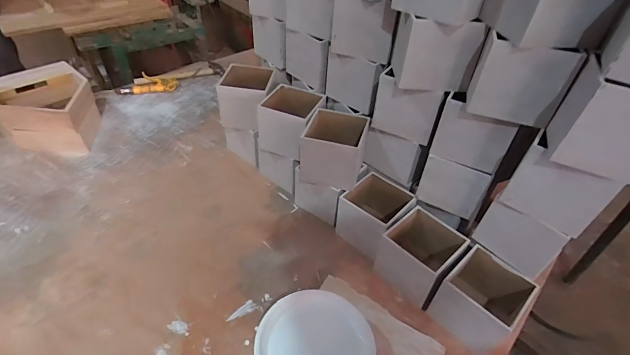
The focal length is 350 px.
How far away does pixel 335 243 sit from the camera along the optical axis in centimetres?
73.1

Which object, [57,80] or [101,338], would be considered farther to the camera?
[57,80]

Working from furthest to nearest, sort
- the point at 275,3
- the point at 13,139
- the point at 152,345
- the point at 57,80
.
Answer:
1. the point at 57,80
2. the point at 13,139
3. the point at 275,3
4. the point at 152,345

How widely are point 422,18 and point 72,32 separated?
145.0 centimetres

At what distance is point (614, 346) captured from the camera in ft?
4.148

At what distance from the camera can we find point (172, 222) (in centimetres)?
73.7

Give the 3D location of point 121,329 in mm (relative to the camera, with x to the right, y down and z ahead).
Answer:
(-314, 247, 574)

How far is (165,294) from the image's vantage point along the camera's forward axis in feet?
2.026

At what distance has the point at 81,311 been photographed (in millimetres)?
594

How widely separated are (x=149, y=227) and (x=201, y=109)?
47.5 centimetres

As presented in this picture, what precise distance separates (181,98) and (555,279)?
1535 millimetres

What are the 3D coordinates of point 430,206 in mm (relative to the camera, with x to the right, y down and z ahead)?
(224, 56, 687)

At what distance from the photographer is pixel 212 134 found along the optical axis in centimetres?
98.7

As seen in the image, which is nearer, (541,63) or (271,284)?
(541,63)

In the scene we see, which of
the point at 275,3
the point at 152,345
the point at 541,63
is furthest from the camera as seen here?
the point at 275,3

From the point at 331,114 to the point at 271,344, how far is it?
0.438 metres

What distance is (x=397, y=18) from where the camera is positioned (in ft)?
2.009

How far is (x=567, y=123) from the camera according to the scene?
0.449 meters

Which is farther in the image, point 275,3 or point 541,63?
point 275,3

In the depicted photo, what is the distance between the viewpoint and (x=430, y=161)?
25.16 inches

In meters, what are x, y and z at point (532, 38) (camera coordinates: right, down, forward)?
(0.277, -0.177, 0.449)

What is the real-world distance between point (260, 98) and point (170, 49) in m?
1.837

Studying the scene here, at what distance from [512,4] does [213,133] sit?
76.4 centimetres
